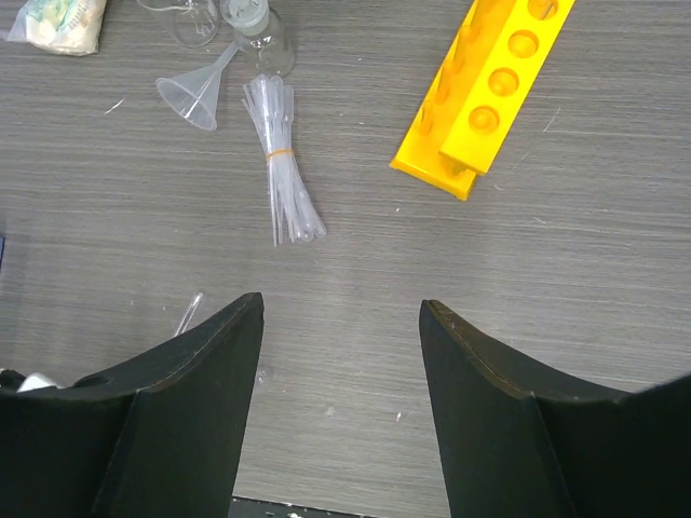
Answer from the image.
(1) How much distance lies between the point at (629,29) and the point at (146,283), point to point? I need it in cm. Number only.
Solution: 52.2
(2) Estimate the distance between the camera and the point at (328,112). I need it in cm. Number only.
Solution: 41.2
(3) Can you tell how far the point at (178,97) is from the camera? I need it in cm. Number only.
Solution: 40.4
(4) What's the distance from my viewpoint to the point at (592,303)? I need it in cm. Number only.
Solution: 38.2
